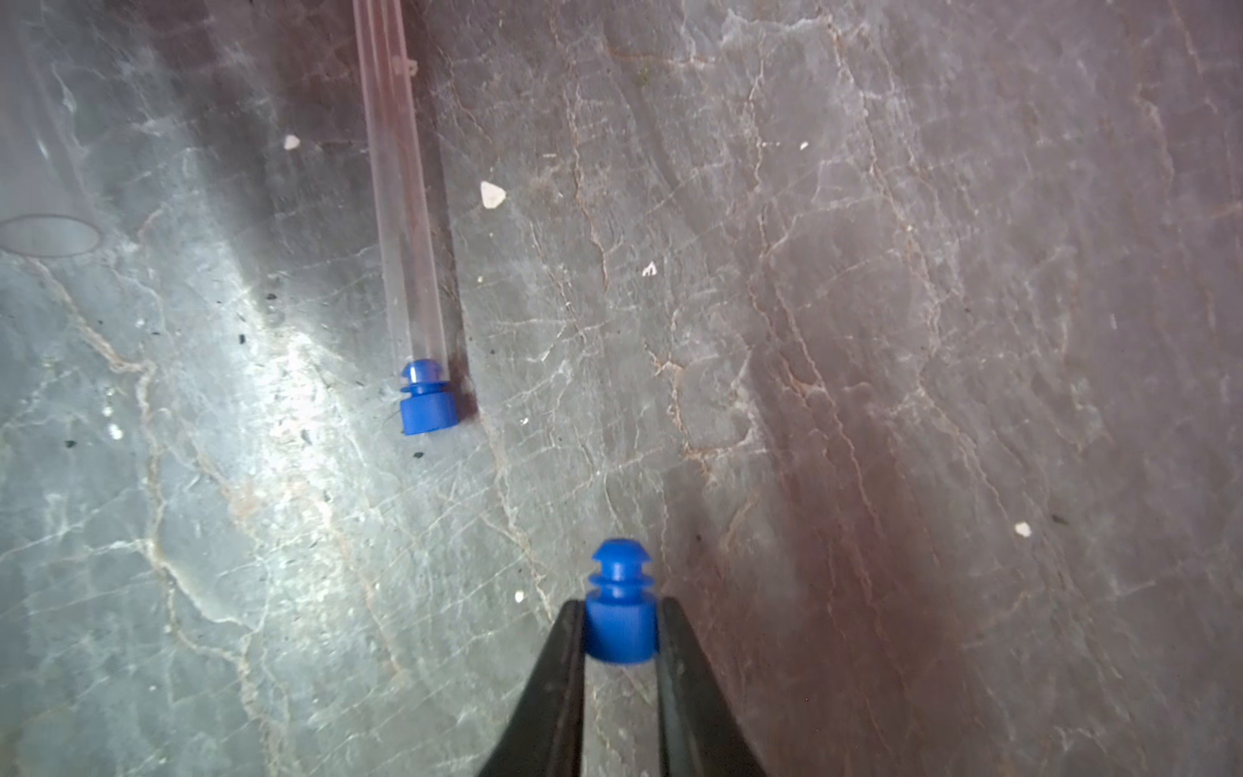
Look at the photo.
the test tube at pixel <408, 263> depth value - 14.2 cm.
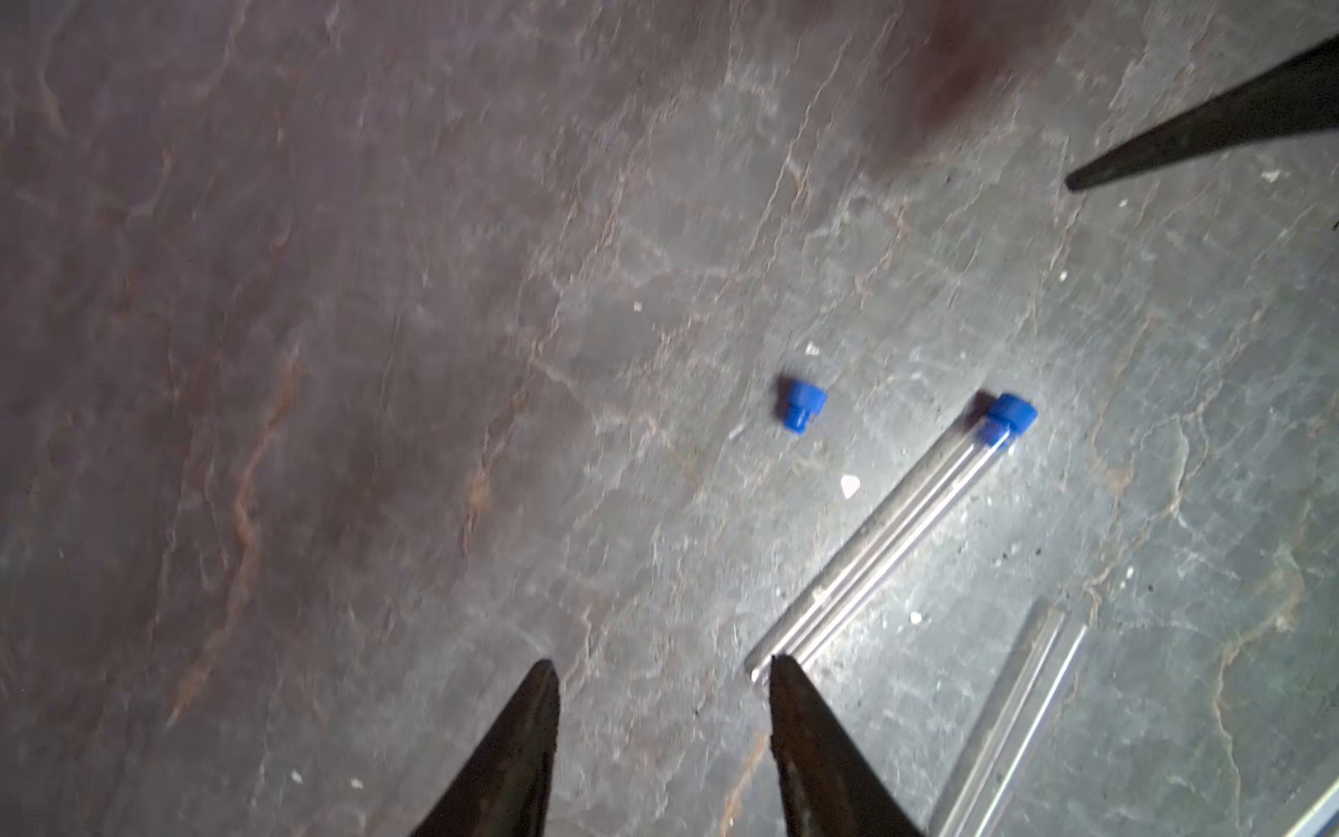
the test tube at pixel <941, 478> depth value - 21.1 cm.
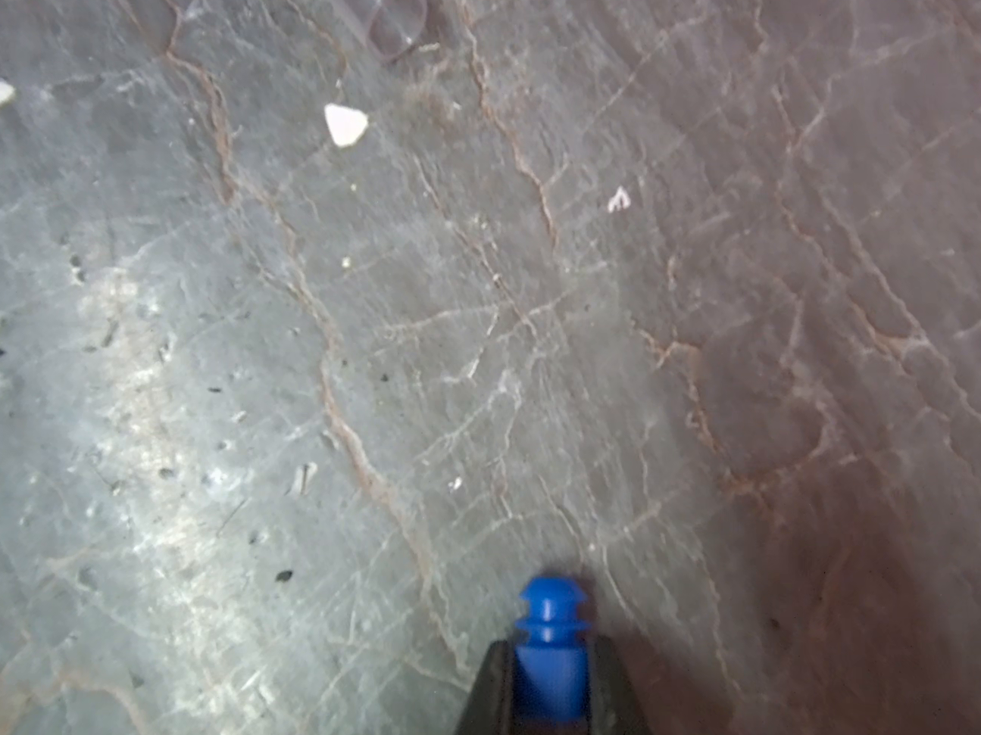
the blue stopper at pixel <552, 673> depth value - 8.8 cm.
